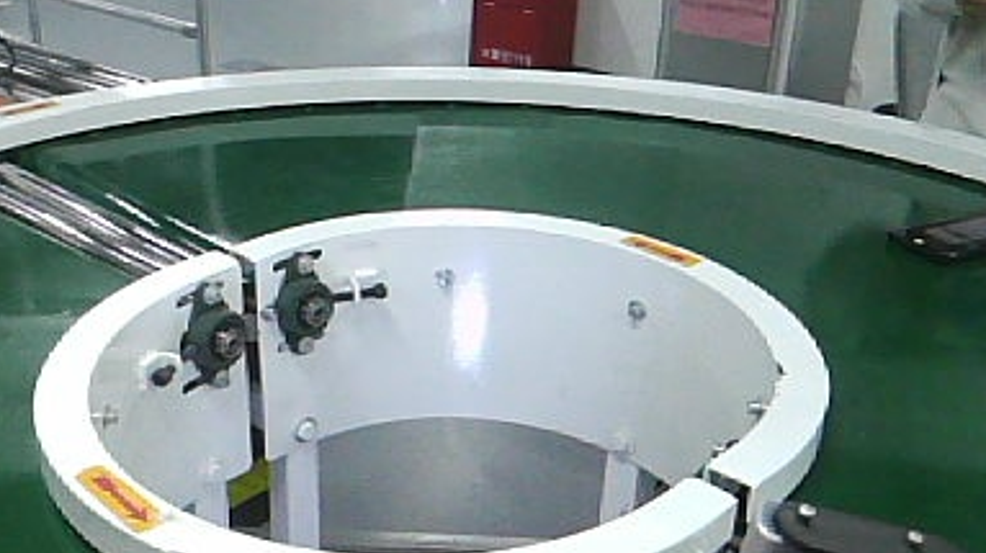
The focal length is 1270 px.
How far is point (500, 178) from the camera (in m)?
1.519
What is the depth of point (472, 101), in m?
1.754
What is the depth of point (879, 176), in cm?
158.2
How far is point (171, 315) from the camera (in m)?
1.133
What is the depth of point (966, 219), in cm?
152.6
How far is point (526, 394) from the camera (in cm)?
134.4
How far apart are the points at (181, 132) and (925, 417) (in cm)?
104.3
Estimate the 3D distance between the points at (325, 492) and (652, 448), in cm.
35.0
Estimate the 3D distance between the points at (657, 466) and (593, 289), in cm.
19.0
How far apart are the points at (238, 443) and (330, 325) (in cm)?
15.2
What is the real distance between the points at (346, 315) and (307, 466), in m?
0.172
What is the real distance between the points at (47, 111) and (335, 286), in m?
0.575
